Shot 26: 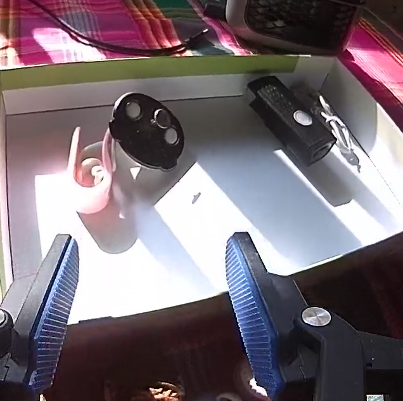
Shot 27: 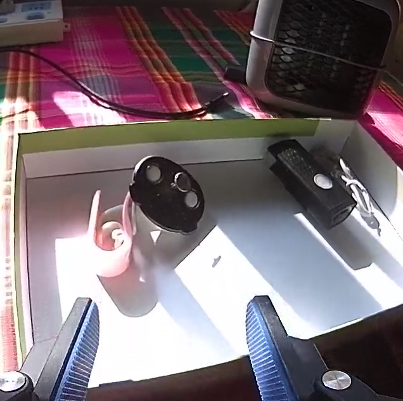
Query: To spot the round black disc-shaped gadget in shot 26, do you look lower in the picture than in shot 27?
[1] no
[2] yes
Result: 1
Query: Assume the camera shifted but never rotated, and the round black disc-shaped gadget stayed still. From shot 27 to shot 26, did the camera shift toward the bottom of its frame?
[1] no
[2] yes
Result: 2
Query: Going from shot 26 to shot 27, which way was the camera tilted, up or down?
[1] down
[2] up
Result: 2
